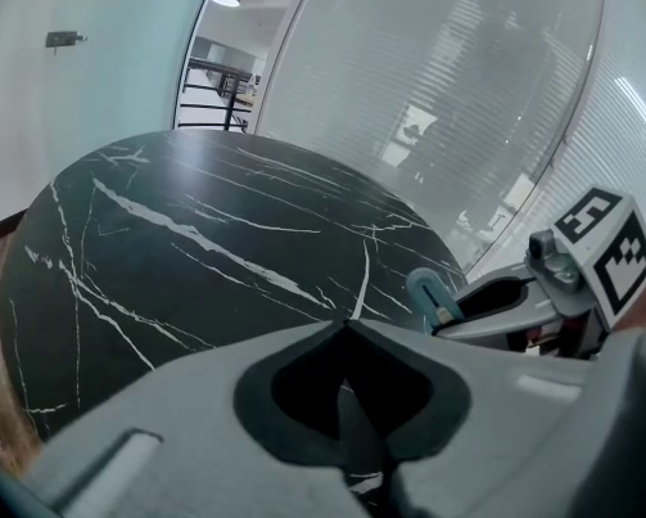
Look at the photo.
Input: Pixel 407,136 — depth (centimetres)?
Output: 52 cm
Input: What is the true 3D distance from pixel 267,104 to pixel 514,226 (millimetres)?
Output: 1105 mm
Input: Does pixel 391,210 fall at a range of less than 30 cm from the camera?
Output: no
